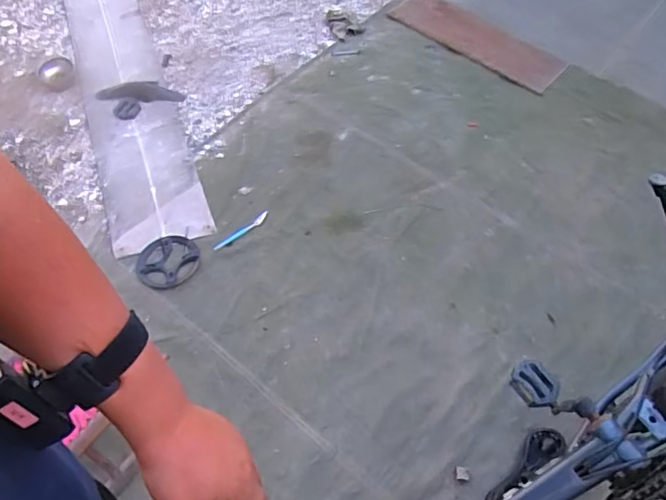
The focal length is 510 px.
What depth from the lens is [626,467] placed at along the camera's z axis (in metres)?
0.686

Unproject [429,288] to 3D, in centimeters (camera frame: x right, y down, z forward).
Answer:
(26.8, 10.8, 143.0)

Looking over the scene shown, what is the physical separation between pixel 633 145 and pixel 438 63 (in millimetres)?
699

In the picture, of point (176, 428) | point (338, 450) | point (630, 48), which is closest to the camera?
point (176, 428)

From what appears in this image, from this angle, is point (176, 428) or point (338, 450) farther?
point (338, 450)

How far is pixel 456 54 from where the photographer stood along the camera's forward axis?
1.829m

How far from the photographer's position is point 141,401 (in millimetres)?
359

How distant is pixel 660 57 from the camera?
1857 millimetres

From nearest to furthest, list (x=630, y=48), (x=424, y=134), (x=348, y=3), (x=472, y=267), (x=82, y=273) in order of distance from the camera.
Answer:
(x=82, y=273), (x=472, y=267), (x=424, y=134), (x=630, y=48), (x=348, y=3)

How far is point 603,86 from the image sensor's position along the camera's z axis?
5.690 feet

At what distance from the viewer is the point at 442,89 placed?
1.766 meters

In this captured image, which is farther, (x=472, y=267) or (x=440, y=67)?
(x=440, y=67)

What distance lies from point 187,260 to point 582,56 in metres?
1.598

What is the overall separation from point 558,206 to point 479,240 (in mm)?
268

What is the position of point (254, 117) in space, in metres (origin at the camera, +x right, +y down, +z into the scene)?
(-0.275, -0.467, 1.805)

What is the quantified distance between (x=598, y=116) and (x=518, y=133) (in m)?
0.276

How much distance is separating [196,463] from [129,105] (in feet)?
5.855

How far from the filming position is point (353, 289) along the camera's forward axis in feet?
4.688

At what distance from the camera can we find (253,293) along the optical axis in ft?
4.666

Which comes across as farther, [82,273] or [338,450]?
[338,450]

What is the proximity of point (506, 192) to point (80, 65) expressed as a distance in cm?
181.8

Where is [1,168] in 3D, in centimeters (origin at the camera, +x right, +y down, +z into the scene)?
(-19.9, -4.9, 30.8)

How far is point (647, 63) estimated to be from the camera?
6.118ft
